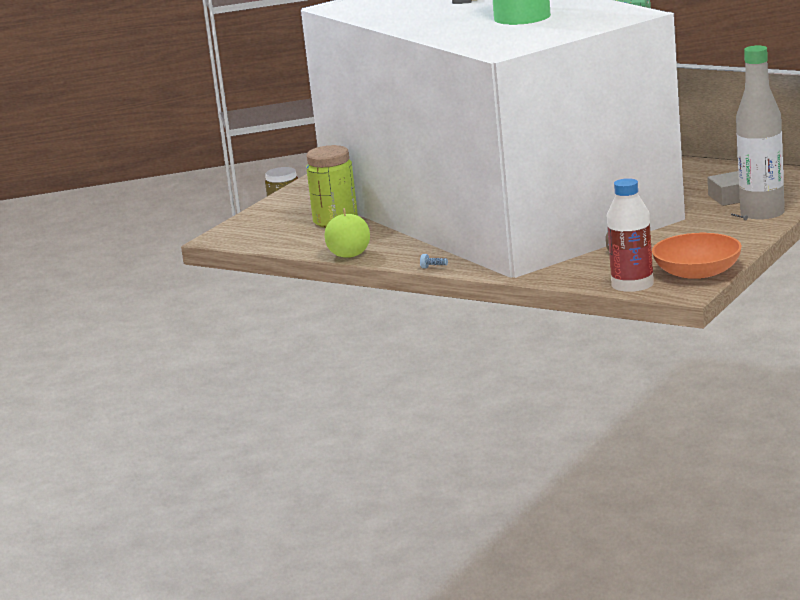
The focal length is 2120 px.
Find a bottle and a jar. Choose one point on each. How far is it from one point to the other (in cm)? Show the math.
Bottle: at (629, 239), depth ≈ 265.1 cm
Jar: at (330, 183), depth ≈ 298.9 cm
Gap in the image plane ≈ 39.6 cm
Depth gap = 298.9 − 265.1 = 33.8 cm
Total distance = √(gap in the image plane² + depth gap²) = √(39.6² + 33.8²) = 52.1 cm
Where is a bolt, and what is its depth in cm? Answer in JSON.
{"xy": [431, 261], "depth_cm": 282.1}
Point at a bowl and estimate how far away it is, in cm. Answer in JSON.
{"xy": [696, 254], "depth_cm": 275.2}
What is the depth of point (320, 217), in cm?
301.4
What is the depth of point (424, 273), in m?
2.813
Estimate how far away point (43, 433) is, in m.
4.028
